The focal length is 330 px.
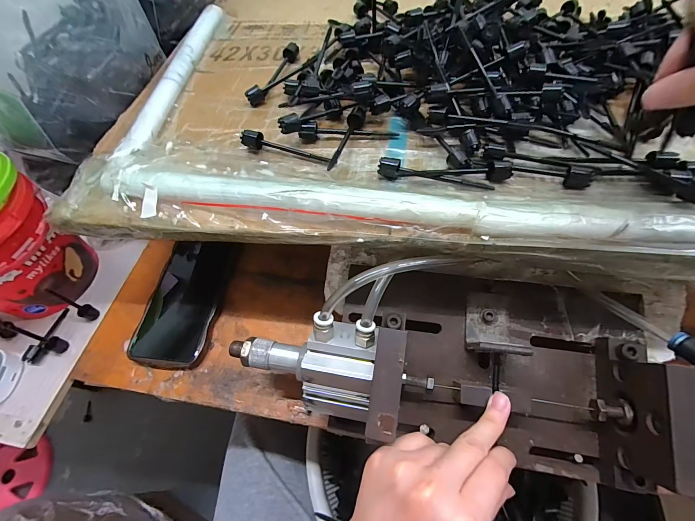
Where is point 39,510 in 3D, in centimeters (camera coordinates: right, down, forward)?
(-46.7, 38.0, 49.4)

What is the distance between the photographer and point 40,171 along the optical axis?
0.378 metres

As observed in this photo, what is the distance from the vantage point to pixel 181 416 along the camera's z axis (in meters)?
1.038

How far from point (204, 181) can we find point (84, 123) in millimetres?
187

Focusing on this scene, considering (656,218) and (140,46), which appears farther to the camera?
(140,46)

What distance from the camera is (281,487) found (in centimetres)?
40.5

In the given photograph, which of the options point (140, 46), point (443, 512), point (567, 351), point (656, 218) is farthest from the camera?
point (140, 46)

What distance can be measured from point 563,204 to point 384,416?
18.6cm

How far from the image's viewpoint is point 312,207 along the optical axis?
0.239m

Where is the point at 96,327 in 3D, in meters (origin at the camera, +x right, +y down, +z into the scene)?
(-0.285, 0.076, 0.369)

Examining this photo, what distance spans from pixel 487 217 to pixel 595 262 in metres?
0.079

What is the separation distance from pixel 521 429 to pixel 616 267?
14.2 centimetres

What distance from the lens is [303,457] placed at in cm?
44.2

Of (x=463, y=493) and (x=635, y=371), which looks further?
(x=635, y=371)

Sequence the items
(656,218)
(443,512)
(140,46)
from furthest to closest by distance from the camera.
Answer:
(140,46) > (656,218) > (443,512)

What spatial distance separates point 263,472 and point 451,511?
0.331m

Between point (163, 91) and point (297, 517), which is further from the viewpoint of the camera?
point (297, 517)

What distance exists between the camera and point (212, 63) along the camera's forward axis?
37.6 cm

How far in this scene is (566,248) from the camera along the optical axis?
0.216 m

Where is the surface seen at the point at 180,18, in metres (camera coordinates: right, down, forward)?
(-0.224, -0.327, 0.439)

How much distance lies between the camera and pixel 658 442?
19.8 centimetres

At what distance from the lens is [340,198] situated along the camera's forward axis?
0.234m

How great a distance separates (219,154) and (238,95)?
9.5 cm
